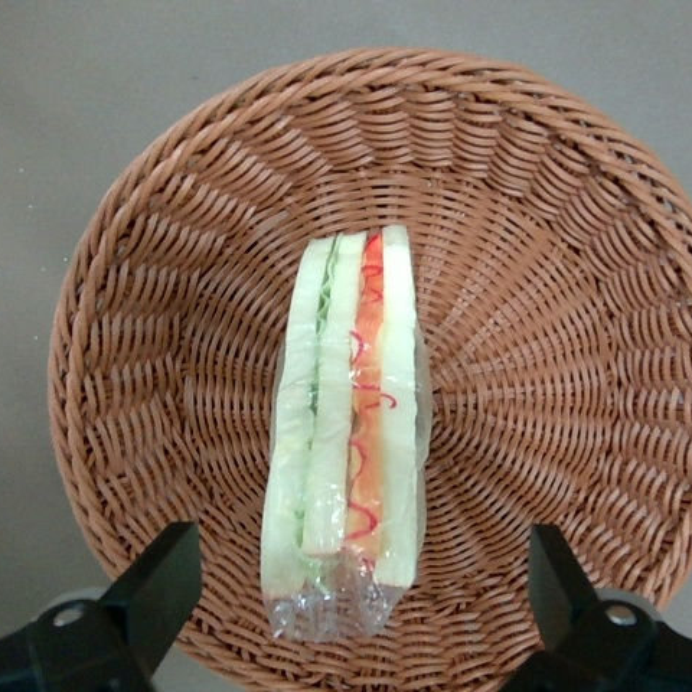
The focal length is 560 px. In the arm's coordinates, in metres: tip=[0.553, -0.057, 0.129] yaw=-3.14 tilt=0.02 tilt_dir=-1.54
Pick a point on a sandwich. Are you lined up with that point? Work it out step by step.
Sandwich: at (345, 433)
Where the gripper would land: (370, 519)
Offset right in the picture ≈ -0.010 m
Offset up in the picture ≈ 0.022 m
Picture right, in the arm's axes = (cos(yaw), sin(yaw)) = (cos(-3.14), sin(-3.14)) = (-1.000, -0.002)
Picture up, in the arm's axes = (-sin(yaw), cos(yaw)) = (0.002, -1.000)
Move = offset right × picture right + offset up × picture up = -0.010 × (-1.000, -0.002) + 0.022 × (0.002, -1.000) = (0.010, -0.022) m
Target = tip + move = (0.553, -0.057) + (0.010, -0.022) = (0.563, -0.079) m
Distance to move = √(0.010² + (-0.022)²) = 0.024 m
Lined up (within 0.02 m)? 0.024 ≥ 0.02, so no
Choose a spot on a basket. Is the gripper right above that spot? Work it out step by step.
Basket: at (594, 362)
Where the gripper would land: (370, 519)
Offset right in the picture ≈ 0.102 m
Offset up in the picture ≈ 0.032 m
Picture right, in the arm's axes = (cos(yaw), sin(yaw)) = (cos(-3.14), sin(-3.14)) = (-1.000, -0.002)
Picture up, in the arm's axes = (-sin(yaw), cos(yaw)) = (0.002, -1.000)
Move = offset right × picture right + offset up × picture up = 0.102 × (-1.000, -0.002) + 0.032 × (0.002, -1.000) = (-0.102, -0.032) m
Target = tip + move = (0.553, -0.057) + (-0.102, -0.032) = (0.451, -0.089) m
Distance to move = √((-0.102)² + (-0.032)²) = 0.107 m
Lined up (within 0.02 m)? 0.107 ≥ 0.02, so no
